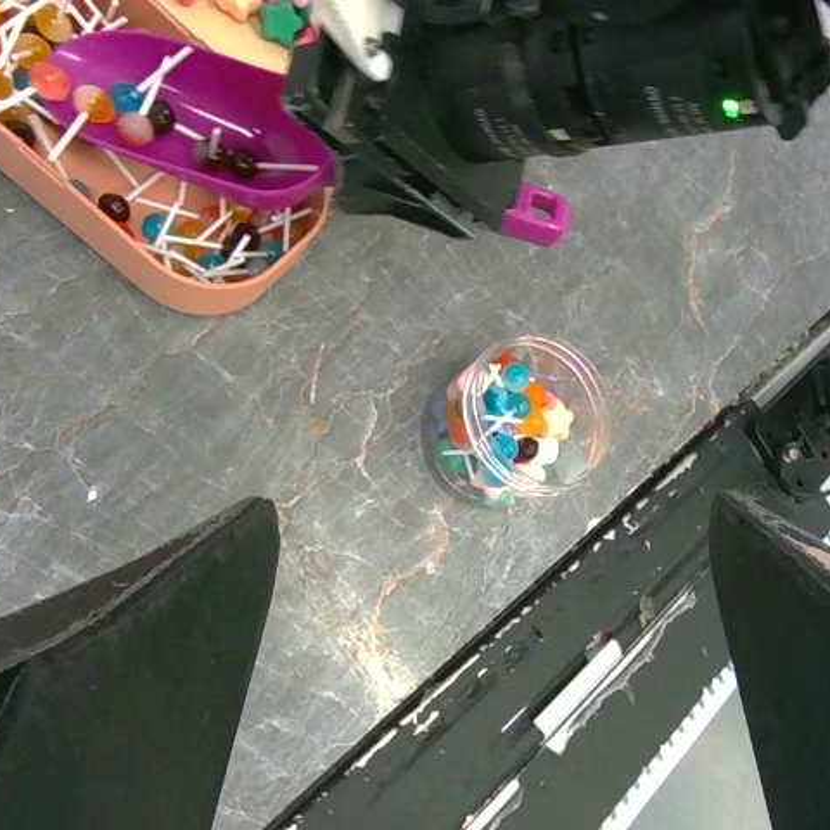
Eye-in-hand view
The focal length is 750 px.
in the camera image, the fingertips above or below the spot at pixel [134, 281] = Below.
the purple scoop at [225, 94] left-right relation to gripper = Left.
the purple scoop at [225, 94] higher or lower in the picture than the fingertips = Higher.
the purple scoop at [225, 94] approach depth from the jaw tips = 24.2 cm.
